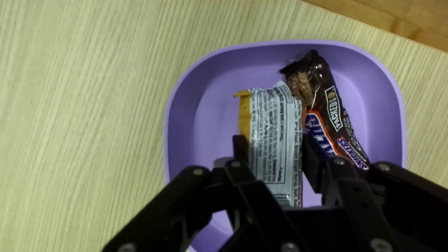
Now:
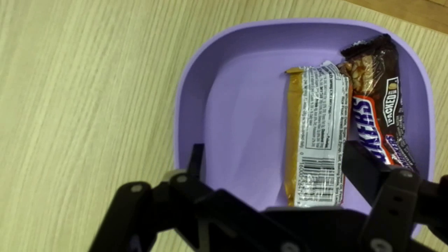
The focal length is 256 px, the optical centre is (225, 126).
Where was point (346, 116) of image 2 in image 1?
moved
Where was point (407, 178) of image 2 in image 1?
on the gripper
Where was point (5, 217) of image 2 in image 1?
[19, 212]
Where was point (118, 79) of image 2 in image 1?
[124, 87]
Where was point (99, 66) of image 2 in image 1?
[106, 74]
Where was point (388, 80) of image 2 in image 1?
moved
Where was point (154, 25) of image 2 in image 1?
[158, 35]
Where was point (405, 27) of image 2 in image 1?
[398, 42]
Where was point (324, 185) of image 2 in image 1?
moved
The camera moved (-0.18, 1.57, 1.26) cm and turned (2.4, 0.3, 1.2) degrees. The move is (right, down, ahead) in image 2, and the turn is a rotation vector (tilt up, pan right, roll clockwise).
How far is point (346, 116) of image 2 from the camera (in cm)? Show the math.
In image 1: it moved, so can't triangulate
Depth by eye ≈ 18.7 cm
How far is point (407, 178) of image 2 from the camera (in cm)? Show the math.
In image 1: it moves with the camera, so can't triangulate
Depth by eye ≈ 11.1 cm
